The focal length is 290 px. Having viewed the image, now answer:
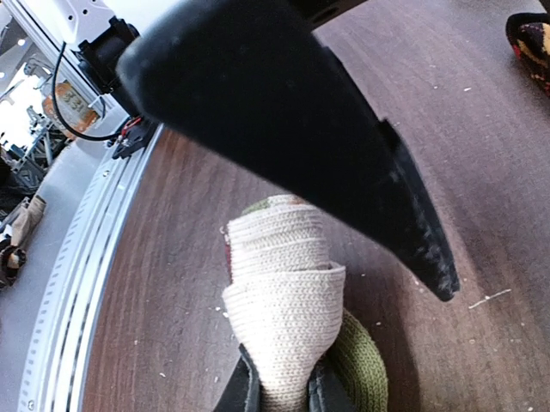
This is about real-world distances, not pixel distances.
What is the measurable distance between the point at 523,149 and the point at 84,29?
1.343 feet

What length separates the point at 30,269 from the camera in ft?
0.99

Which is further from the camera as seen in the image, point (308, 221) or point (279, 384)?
point (308, 221)

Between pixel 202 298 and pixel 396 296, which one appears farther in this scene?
pixel 202 298

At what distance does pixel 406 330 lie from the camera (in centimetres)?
9.4

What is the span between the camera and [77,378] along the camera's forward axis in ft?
0.49

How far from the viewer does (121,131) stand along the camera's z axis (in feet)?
1.29

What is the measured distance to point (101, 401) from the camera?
0.13 m

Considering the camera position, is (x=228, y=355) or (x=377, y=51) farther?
(x=377, y=51)

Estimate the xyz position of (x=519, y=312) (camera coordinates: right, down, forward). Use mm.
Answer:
(87, 39, 76)

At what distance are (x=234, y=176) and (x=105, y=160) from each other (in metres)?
0.28

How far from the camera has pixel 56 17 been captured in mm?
214

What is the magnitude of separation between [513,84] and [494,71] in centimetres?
1.9

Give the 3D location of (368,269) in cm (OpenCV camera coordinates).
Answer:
(3.8, 2.7, 11.7)

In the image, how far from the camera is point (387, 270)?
0.11m

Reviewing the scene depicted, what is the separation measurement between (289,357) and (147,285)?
0.14 meters

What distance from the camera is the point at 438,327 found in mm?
89

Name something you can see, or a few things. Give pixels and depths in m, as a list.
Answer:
- rolled cream sock [284,296]: 0.076 m
